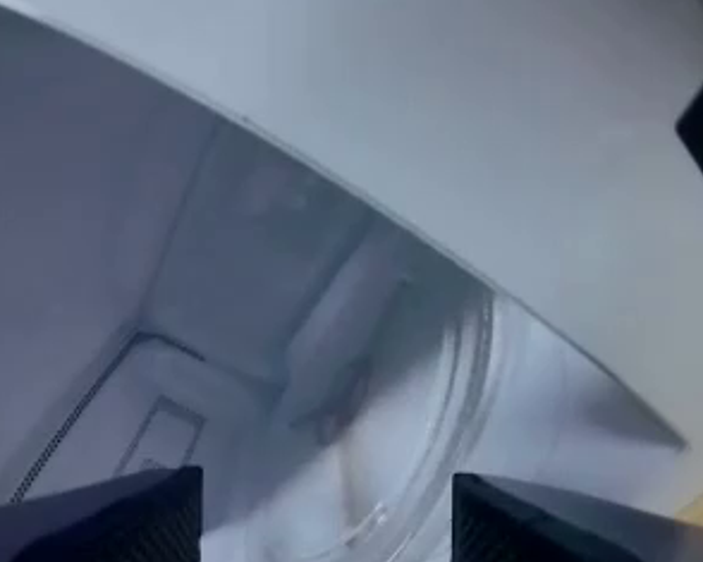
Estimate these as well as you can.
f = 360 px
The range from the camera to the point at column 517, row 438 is 10.2 centimetres.
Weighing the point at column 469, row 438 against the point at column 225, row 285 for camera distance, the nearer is the point at column 469, row 438.
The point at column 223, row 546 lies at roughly 23.3 centimetres from the camera.
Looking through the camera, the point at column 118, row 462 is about 24.7 centimetres away.
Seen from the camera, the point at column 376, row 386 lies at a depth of 20.1 centimetres.
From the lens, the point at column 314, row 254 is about 33.7 centimetres away.
